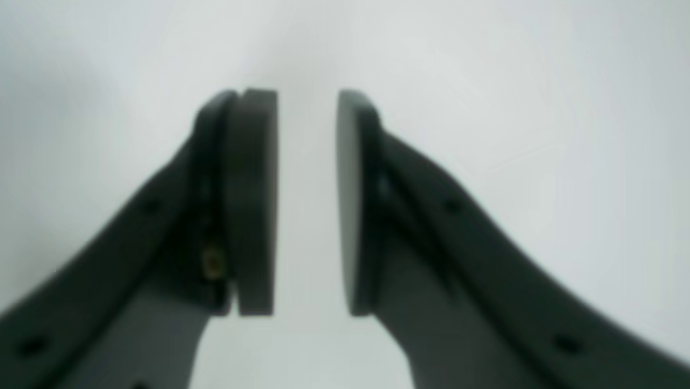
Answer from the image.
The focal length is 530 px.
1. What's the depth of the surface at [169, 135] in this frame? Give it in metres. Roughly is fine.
The surface at [169, 135] sits about 0.23 metres away.
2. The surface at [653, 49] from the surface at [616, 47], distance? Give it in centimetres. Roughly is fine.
I'd say 3 centimetres.
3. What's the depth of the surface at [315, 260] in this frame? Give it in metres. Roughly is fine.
Approximately 0.24 metres.
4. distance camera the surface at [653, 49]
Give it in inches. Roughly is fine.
Maybe 14 inches.
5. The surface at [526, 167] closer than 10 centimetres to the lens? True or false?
false
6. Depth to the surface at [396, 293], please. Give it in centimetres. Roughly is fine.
Close to 9 centimetres.
